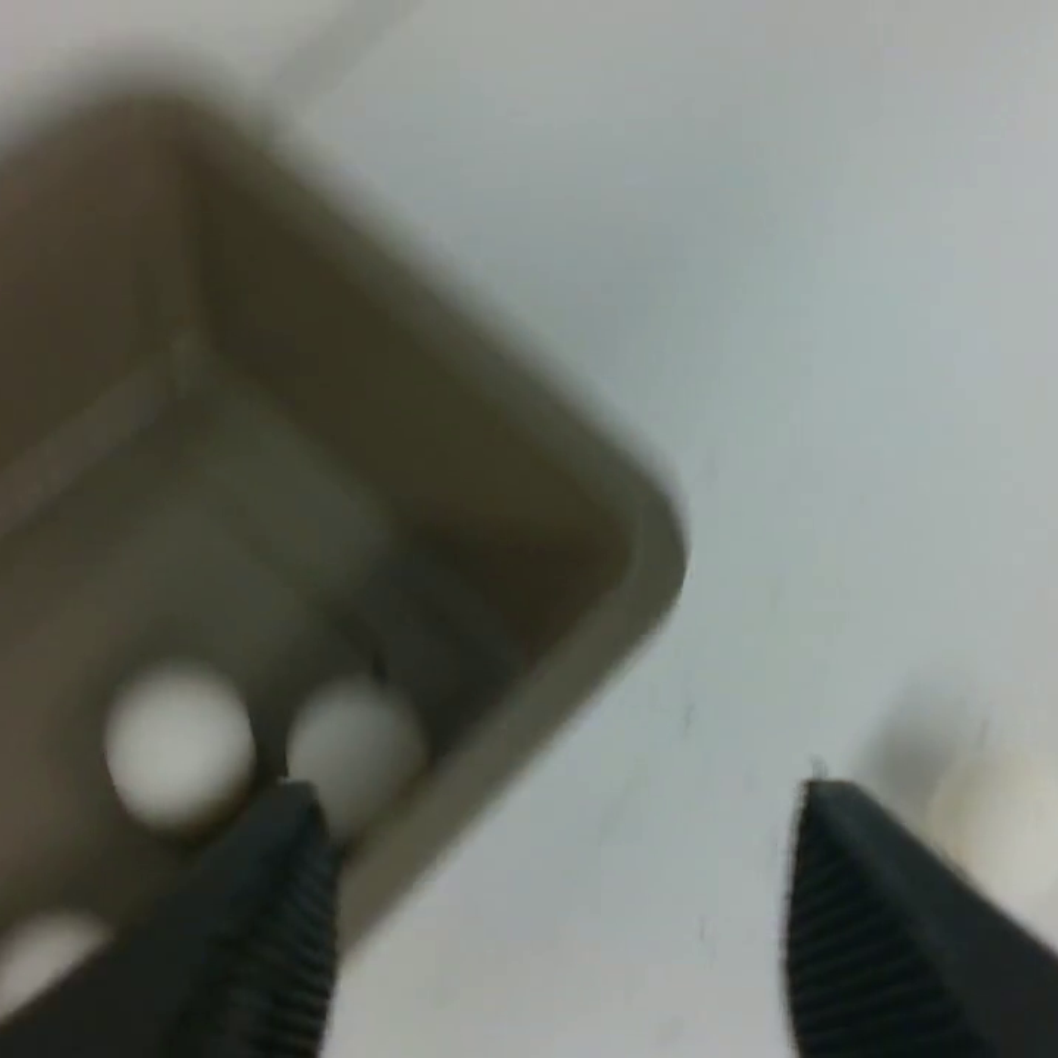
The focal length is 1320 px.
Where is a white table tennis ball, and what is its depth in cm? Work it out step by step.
Position in the image: (181, 744)
Endpoints: (107, 762), (251, 733)
Span in the image = sqrt((251 - 107)^2 + (762 - 733)^2) = 147 px
Actual span ≈ 4.0 cm
Depth = focal length * actual span / span in the image = 1320 * 4.0 / 147 = 35.9 cm
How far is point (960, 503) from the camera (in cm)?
46.0
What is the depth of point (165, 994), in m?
0.081
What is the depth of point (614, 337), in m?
0.478
